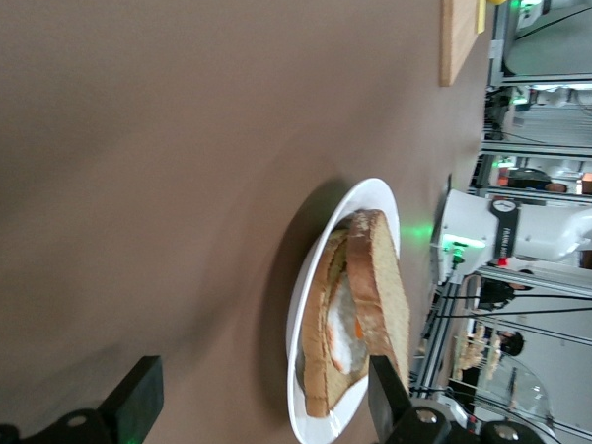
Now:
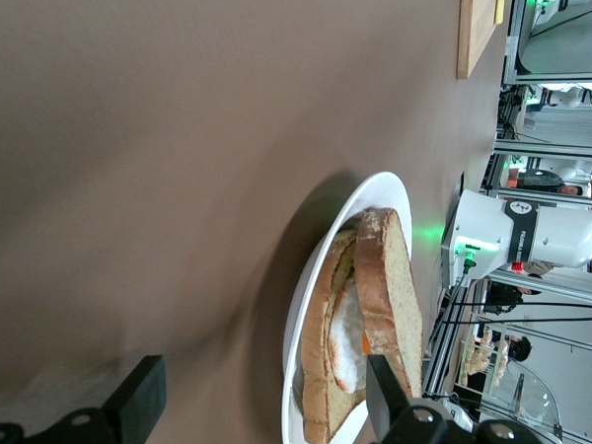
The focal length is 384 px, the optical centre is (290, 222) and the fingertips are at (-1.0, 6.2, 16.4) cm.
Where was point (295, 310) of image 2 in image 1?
[296, 301]
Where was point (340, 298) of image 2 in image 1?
[335, 289]
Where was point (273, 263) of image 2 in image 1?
[277, 259]
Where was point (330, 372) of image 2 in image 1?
[327, 354]
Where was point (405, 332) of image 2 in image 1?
[392, 317]
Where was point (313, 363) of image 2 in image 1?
[312, 346]
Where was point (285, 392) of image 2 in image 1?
[289, 374]
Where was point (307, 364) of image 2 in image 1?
[307, 347]
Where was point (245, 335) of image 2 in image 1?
[253, 322]
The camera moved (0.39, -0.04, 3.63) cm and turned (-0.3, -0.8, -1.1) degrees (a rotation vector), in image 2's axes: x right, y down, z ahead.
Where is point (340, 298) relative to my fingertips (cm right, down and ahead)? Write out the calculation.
Match in image 1: (335, 289)
Lens distortion: small
With the camera's turn undone = (335, 289) rotated by (0.3, 0.8, 1.1) degrees = (339, 288)
Disparity in y = 288 - 298 = -10 px
Pixels from centre = 288 - 222 = 66 px
Depth = (focal length * move down - pixels from centre * move ahead) / disparity = (384 * (-0.04) - 66 * 3.63) / (-10) = (-15.36 - 239.58) / (-10) = -254.94 / (-10) = 25.5 cm
Right of the camera = (x - centre x) * depth / focal length = (340 - 290) * 25.5 / 384 = 3.3 cm
Down from the camera = (y - centre y) * depth / focal length = (298 - 222) * 25.5 / 384 = 5.0 cm
From the fingertips = (right, down, depth) - fingertips = (3.3, 5.0, 25.5) - (-1.0, 6.2, 16.4) = (4.3, -1.2, 9.1) cm
Between the fingers? no
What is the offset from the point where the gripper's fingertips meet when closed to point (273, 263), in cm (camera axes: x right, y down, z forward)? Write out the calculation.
Match in image 1: (277, 259)
Lens distortion: small
With the camera's turn undone = (277, 259) rotated by (0.3, 0.8, 1.1) degrees = (282, 257)
Disparity in x = 282 - 273 = 9 px, too small to triangulate
Depth ≈ 22.7 cm
Right of the camera = (x - centre x) * depth / focal length = (273 - 290) * 22.7 / 384 = -1.0 cm
Down from the camera = (y - centre y) * depth / focal length = (263 - 222) * 22.7 / 384 = 2.4 cm
From the fingertips = (right, down, depth) - fingertips = (-1.0, 2.4, 22.7) - (-1.0, 6.2, 16.4) = (0.0, -3.8, 6.3) cm
Between the fingers? no
